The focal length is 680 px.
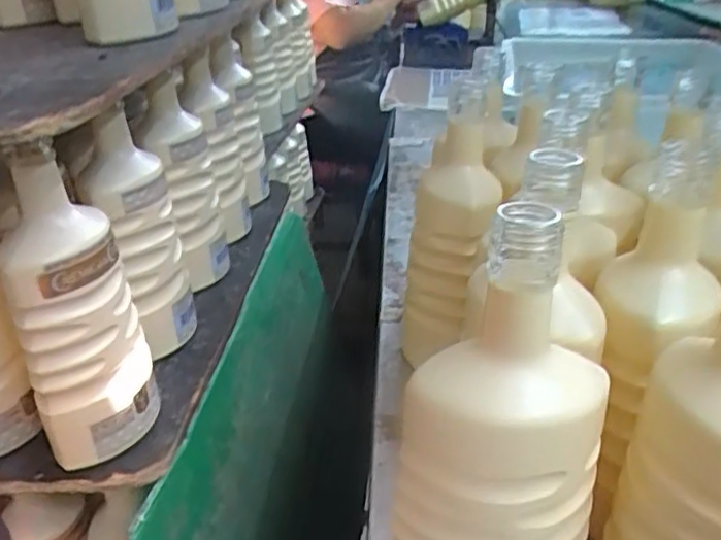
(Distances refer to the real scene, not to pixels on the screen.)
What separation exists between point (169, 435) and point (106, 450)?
0.171 feet

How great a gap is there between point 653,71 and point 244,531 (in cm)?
55.2

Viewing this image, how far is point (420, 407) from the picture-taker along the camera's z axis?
332 millimetres

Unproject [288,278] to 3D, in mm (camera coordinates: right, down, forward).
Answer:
(-82, 10, 773)

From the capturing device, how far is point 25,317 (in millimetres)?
424

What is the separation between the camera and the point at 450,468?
33.1 centimetres

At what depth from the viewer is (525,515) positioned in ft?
1.075

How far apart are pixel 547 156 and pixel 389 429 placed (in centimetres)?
27.5

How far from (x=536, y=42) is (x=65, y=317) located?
61.0 cm

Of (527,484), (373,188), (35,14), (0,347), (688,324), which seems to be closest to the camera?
(527,484)

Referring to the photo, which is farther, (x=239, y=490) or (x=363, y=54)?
(x=363, y=54)

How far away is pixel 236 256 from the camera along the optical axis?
74.3 cm

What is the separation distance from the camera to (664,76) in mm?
656

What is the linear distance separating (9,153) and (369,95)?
2.529 ft

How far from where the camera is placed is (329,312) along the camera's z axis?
3.059 feet

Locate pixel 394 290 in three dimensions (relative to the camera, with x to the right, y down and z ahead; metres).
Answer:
(0.036, 0.021, 0.726)

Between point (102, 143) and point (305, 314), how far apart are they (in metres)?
0.374

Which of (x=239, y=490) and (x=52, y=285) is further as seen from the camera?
(x=239, y=490)

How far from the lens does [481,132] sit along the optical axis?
55.1 centimetres

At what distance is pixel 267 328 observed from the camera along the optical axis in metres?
0.715

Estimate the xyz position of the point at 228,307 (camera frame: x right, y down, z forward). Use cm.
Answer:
(-13.2, 3.8, 67.4)

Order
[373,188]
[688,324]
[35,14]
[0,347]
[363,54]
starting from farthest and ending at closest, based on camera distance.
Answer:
1. [363,54]
2. [373,188]
3. [35,14]
4. [0,347]
5. [688,324]

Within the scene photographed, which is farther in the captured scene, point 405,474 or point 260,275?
point 260,275
